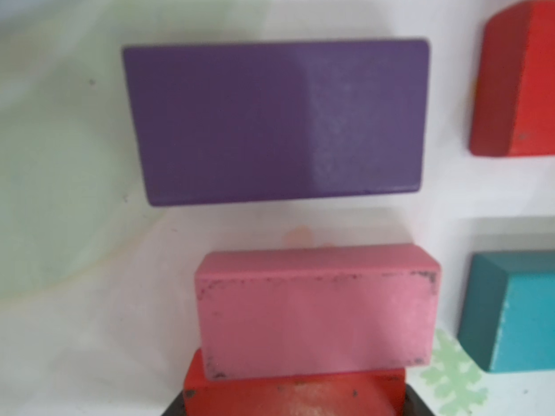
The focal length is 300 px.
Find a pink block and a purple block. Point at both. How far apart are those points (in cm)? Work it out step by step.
Pink block: at (301, 310), depth ≈ 7.3 cm
Purple block: at (263, 122), depth ≈ 6.2 cm
Difference in the image plane ≈ 4.0 cm
Depth difference = 7.3 − 6.2 = 1.1 cm
Distance = √(difference in the image plane² + depth difference²) = √(4.0² + 1.1²) = 4.1 cm
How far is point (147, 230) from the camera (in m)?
0.081
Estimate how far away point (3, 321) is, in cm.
8.5
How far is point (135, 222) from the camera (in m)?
0.080
